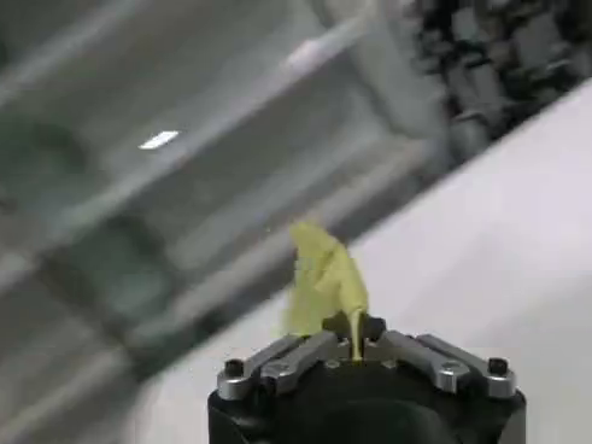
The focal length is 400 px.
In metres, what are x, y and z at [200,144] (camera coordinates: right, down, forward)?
(-0.236, -0.195, 1.024)

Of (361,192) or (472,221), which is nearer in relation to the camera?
(472,221)

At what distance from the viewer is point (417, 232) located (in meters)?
0.55

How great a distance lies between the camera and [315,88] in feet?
4.45

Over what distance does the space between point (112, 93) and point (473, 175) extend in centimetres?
117.5

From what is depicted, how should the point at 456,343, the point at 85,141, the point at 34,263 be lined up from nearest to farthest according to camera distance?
the point at 456,343
the point at 34,263
the point at 85,141

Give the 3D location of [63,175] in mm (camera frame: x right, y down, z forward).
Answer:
(-719, -144, 1295)

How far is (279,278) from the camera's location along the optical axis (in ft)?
4.80

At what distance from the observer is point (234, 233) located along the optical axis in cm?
144.0

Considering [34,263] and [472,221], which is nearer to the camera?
[472,221]

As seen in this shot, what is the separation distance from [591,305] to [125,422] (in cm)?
165.6

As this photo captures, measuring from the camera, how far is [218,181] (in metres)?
1.40

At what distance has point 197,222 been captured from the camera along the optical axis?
55.96 inches

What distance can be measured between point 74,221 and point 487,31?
122.5 cm

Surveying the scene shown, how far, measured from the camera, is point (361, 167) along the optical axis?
1.26 metres

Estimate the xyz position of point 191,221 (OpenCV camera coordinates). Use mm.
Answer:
(-361, -2, 1419)

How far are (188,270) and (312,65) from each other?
0.83 metres

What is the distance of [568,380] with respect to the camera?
246mm

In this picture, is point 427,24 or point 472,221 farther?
point 427,24

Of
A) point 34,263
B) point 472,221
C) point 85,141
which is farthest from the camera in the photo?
point 85,141

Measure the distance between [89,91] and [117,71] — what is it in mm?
104

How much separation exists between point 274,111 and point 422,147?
548 mm

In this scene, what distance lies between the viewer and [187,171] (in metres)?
1.38
